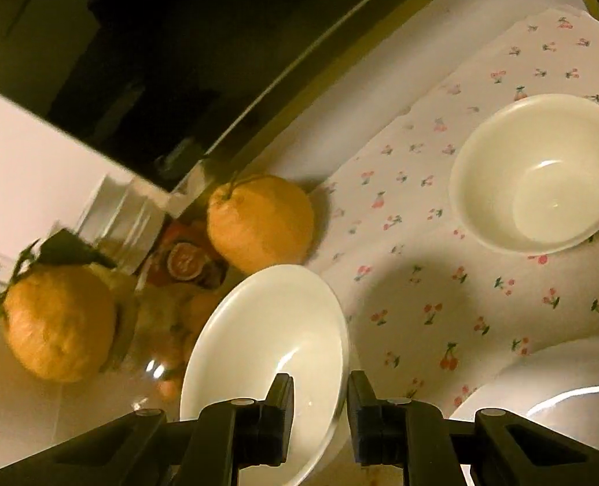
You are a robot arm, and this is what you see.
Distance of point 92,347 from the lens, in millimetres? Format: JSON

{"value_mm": 293}

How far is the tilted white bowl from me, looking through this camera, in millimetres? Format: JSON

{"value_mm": 207}

